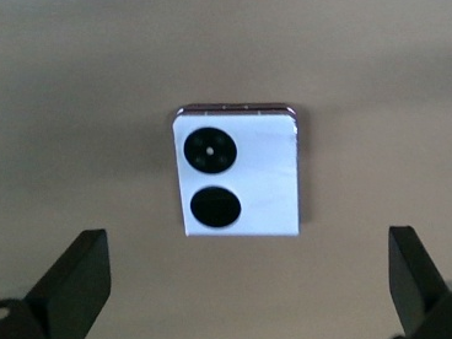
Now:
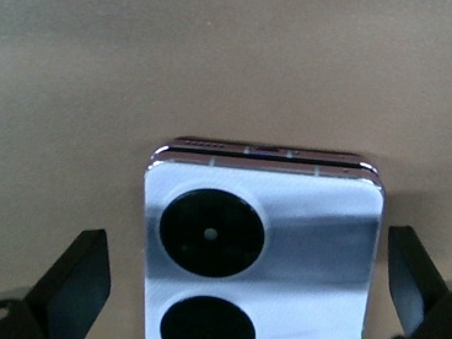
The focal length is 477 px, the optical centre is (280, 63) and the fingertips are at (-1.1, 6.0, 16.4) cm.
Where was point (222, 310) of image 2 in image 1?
[221, 192]
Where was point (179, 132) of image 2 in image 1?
[189, 101]
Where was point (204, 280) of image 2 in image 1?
[209, 177]
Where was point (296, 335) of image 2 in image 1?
[262, 204]
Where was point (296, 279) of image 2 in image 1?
[258, 172]
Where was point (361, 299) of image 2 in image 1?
[294, 179]
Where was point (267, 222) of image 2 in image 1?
[237, 142]
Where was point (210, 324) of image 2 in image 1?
[216, 201]
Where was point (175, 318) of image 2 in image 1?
[197, 200]
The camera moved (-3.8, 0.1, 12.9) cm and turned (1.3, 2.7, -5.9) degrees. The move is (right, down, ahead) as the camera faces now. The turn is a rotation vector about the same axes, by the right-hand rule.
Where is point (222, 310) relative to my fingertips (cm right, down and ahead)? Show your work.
Match in image 1: (221, 192)
Lens distortion: small
Without the rotation = (221, 192) rotated by (-1.3, -2.7, 5.9) degrees = (184, 197)
Parallax in y = 197 - 310 = -113 px
Pixels from centre = 197 - 63 = 134 px
Depth = (focal length * move down - pixels from centre * move ahead) / parallax = (477 * 0.1 - 134 * 12.9) / (-113) = (47.7 - 1728.6) / (-113) = -1680.9 / (-113) = 14.9 cm
Right of the camera = (x - centre x) * depth / focal length = (222 - 280) * 14.9 / 477 = -1.8 cm
Down from the camera = (y - centre y) * depth / focal length = (310 - 63) * 14.9 / 477 = 7.7 cm
From the fingertips = (right, down, depth) - fingertips = (-1.8, 7.7, 14.9) - (-1.1, 6.0, 16.4) = (-0.7, 1.7, -1.5) cm
Would closing now pinch that exact spot? maybe
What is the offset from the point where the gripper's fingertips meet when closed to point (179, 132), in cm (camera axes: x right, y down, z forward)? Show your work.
Match in image 1: (189, 101)
Lens distortion: small
Without the rotation = (189, 101) rotated by (-1.3, -2.7, 5.9) degrees = (161, 101)
Parallax in y = 101 - 132 = -31 px
Pixels from centre = 101 - 63 = 38 px
Depth = (focal length * move down - pixels from centre * move ahead) / parallax = (477 * 0.1 - 38 * 12.9) / (-31) = (47.7 - 490.2) / (-31) = -442.5 / (-31) = 14.3 cm
Right of the camera = (x - centre x) * depth / focal length = (179 - 280) * 14.3 / 477 = -3.0 cm
Down from the camera = (y - centre y) * depth / focal length = (132 - 63) * 14.3 / 477 = 2.1 cm
From the fingertips = (right, down, depth) - fingertips = (-3.0, 2.1, 14.3) - (-1.1, 6.0, 16.4) = (-1.9, -3.9, -2.1) cm
Would closing now pinch that exact spot? no
